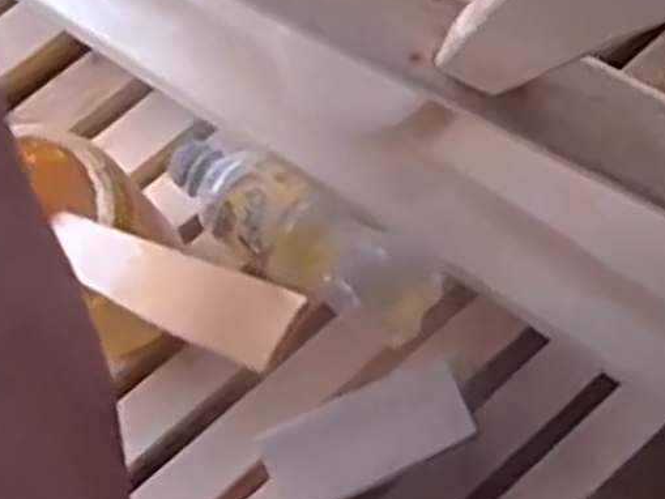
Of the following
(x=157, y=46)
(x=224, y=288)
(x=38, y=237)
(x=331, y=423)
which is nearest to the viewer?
(x=38, y=237)

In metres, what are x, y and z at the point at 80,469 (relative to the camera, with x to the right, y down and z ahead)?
(-0.068, 0.060, 0.286)

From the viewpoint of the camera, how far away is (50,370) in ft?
0.99

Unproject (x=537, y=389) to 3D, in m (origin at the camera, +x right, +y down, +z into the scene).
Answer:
(0.119, 0.082, 0.588)

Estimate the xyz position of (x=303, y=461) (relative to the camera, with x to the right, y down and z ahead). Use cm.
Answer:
(-1.5, 11.1, 53.7)

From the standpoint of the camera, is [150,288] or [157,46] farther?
[157,46]

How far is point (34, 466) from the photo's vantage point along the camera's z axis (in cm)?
27.0

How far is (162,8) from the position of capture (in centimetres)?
61.7

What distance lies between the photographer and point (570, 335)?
1.891 feet

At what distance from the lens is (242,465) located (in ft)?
1.97

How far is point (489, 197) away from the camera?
57.3cm

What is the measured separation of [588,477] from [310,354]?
0.17 meters

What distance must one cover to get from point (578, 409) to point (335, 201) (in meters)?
0.18

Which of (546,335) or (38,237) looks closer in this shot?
(38,237)

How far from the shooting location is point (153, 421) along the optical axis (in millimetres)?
635

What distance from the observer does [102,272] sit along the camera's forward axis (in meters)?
0.46

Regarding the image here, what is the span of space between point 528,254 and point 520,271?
0.036ft

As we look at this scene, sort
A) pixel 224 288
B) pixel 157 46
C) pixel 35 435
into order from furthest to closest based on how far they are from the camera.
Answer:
1. pixel 157 46
2. pixel 224 288
3. pixel 35 435

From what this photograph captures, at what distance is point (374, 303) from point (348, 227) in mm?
45

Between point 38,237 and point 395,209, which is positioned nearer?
point 38,237

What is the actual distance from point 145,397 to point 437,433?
0.634 feet

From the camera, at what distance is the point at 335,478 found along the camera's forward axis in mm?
533

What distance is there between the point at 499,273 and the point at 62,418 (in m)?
0.33
